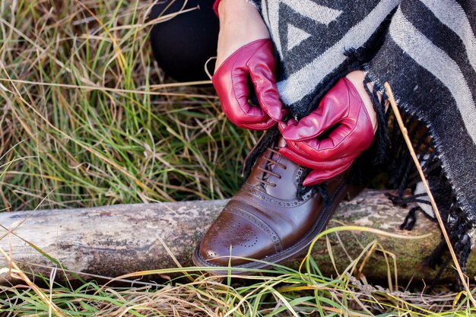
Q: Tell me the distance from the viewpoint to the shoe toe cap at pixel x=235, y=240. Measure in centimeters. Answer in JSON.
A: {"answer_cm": 92.1}
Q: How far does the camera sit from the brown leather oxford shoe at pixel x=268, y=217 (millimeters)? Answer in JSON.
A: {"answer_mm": 940}
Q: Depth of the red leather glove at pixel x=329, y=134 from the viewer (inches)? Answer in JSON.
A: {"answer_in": 36.0}
